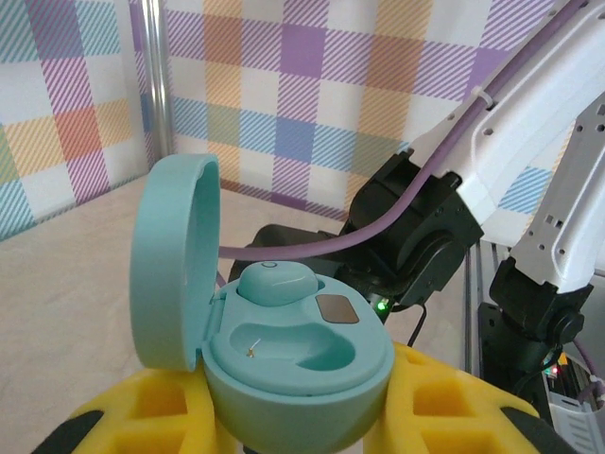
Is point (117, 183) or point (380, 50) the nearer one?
point (380, 50)

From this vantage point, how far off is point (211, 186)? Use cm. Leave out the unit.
9.2

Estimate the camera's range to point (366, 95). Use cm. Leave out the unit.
70.2

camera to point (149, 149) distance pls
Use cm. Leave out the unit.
89.9

